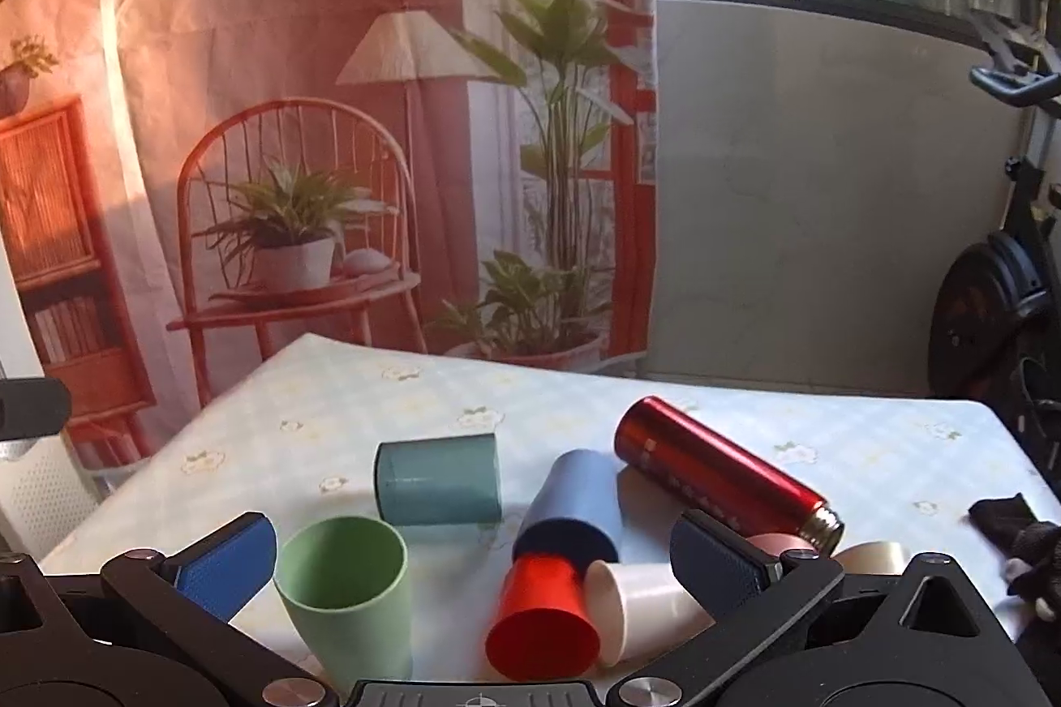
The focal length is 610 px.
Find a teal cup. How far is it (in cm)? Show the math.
Location: (435, 479)
Endpoints: (374, 486), (499, 478)
Size in the image = √((499 - 374)² + (486 - 478)²) = 125 px
Real size ≈ 9.7 cm
Distance from the camera = focal length · real size / size in the image = 610 · 9.7 / 125 = 47.3 cm
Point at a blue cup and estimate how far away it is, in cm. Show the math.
Location: (570, 507)
Endpoints: (532, 501), (622, 517)
Size in the image = √((622 - 532)² + (517 - 501)²) = 91 px
Real size ≈ 6.2 cm
Distance from the camera = focal length · real size / size in the image = 610 · 6.2 / 91 = 41.6 cm
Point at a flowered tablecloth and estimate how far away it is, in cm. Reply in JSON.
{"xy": [865, 448], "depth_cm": 51.9}
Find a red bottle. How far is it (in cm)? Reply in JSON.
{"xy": [721, 469], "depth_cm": 43.6}
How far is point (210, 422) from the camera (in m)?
0.629
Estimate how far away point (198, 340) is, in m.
1.035
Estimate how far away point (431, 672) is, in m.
0.352
